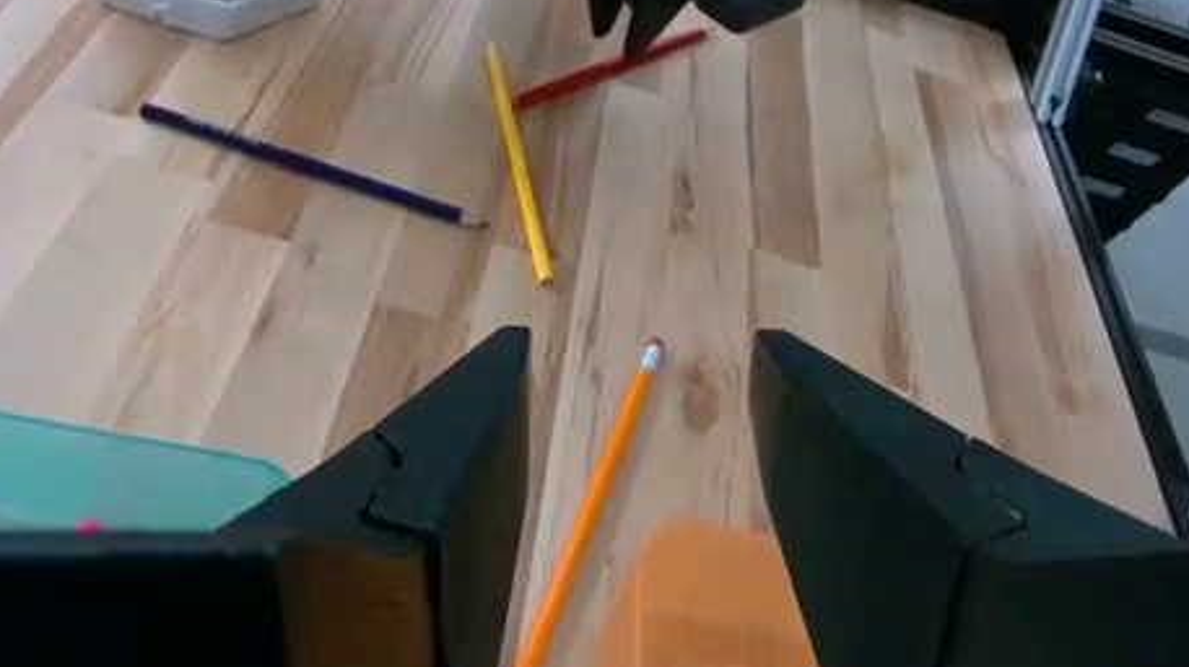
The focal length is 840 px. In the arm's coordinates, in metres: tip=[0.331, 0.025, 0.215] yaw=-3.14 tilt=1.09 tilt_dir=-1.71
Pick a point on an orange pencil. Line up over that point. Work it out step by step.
Orange pencil: at (554, 603)
Going straight down, the gripper lands: below the image
Gap right in the image ≈ 0.038 m
Gap up in the image ≈ 0.042 m
Image right, in the arm's axes = (cos(yaw), sin(yaw)) = (cos(-3.14), sin(-3.14)) = (-1.000, -0.002)
Image up, in the arm's axes = (-sin(yaw), cos(yaw)) = (0.002, -1.000)
Move = gap right * image right + gap up * image up = 0.038 * (-1.000, -0.002) + 0.042 * (0.002, -1.000) = (-0.038, -0.042) m
Goal = tip + move = (0.331, 0.025) + (-0.038, -0.042) = (0.293, -0.017) m
Length of the move = sqrt((-0.038)^2 + (-0.042)^2) = 0.057 m
Lined up already (within 0.02 m)? 0.057 >= 0.02, so no
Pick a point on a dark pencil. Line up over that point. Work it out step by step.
Dark pencil: at (271, 154)
Going straight down, the gripper lands: below the image
Gap right in the image ≈ -0.108 m
Gap up in the image ≈ 0.235 m
Image right, in the arm's axes = (cos(yaw), sin(yaw)) = (cos(-3.14), sin(-3.14)) = (-1.000, -0.002)
Image up, in the arm's axes = (-sin(yaw), cos(yaw)) = (0.002, -1.000)
Move = gap right * image right + gap up * image up = -0.108 * (-1.000, -0.002) + 0.235 * (0.002, -1.000) = (0.108, -0.235) m
Goal = tip + move = (0.331, 0.025) + (0.108, -0.235) = (0.439, -0.210) m
Length of the move = sqrt(0.108^2 + (-0.235)^2) = 0.259 m
Lined up already (within 0.02 m)? 0.259 >= 0.02, so no
